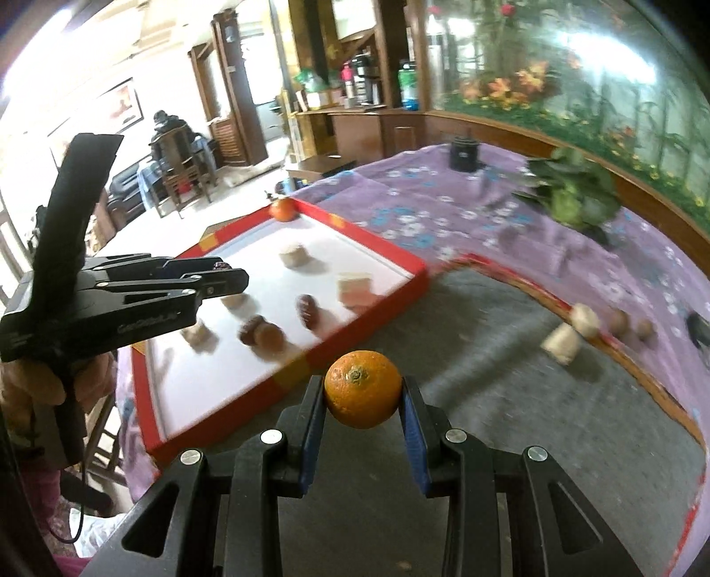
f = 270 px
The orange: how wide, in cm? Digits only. 3.2
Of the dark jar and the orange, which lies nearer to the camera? orange
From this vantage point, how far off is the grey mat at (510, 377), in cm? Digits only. 17.5
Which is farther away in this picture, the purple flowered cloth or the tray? purple flowered cloth
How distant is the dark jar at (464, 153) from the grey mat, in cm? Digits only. 42.6
